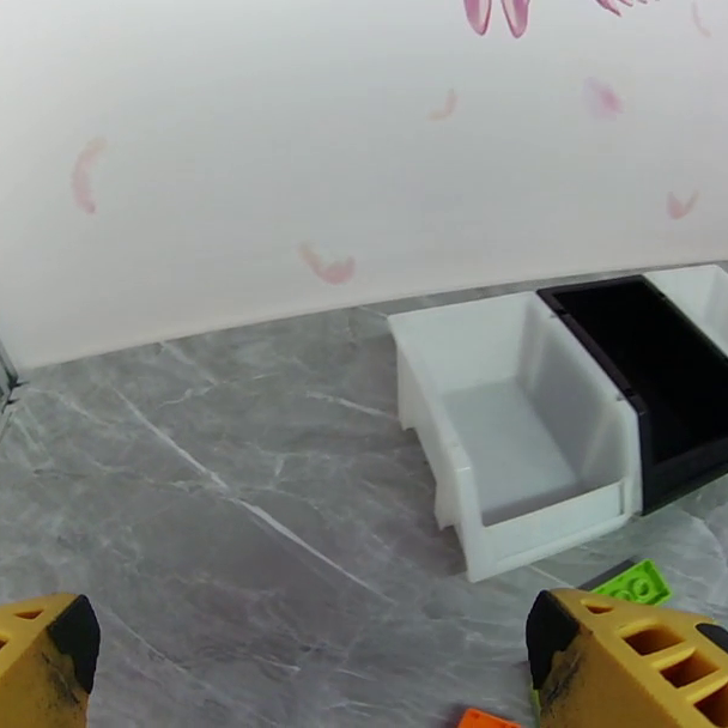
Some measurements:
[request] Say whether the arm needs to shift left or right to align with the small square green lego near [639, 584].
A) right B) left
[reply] A
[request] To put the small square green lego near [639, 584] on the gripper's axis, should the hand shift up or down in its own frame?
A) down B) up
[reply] A
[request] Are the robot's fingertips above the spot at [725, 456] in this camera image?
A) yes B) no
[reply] B
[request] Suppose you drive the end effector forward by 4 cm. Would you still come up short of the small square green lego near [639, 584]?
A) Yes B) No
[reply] A
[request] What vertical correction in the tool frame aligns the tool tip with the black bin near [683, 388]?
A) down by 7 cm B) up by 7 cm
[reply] A
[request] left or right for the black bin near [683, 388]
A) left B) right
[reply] B
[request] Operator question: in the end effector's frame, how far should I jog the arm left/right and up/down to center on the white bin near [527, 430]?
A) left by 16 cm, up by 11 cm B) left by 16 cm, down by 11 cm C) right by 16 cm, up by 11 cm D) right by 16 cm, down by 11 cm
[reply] D
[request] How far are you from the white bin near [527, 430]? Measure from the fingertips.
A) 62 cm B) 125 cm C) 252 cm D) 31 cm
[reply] D
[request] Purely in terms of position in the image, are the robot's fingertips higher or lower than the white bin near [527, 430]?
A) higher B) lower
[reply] B
